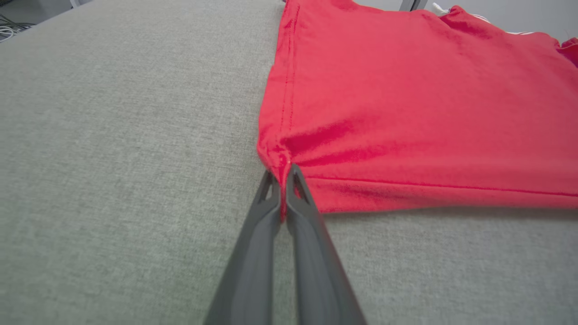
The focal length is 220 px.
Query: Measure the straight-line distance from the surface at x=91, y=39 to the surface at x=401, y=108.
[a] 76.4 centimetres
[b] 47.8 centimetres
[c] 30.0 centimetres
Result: c
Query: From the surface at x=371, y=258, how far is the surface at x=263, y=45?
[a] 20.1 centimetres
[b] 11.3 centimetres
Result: a
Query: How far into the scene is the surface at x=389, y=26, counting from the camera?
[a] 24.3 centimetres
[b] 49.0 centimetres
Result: a
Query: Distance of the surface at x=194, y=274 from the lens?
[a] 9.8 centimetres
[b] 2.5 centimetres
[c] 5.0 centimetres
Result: a
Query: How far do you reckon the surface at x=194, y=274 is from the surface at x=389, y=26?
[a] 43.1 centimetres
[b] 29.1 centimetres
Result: b
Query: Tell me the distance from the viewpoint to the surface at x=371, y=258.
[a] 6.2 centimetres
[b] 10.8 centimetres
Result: b
